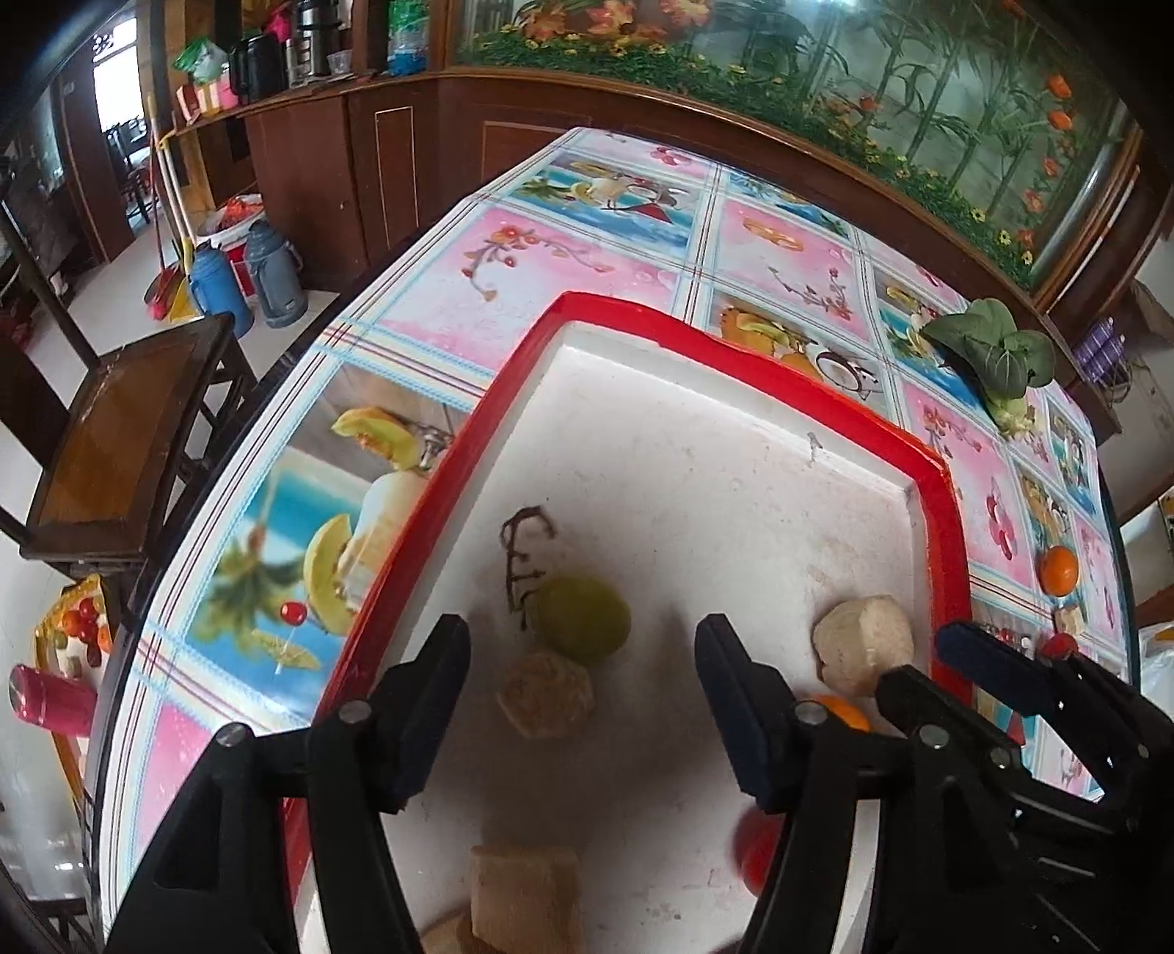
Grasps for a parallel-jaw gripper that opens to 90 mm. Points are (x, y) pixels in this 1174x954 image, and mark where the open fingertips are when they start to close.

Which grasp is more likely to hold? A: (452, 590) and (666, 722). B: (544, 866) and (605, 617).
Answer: A

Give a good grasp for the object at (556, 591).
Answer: [[482, 629], [642, 691]]

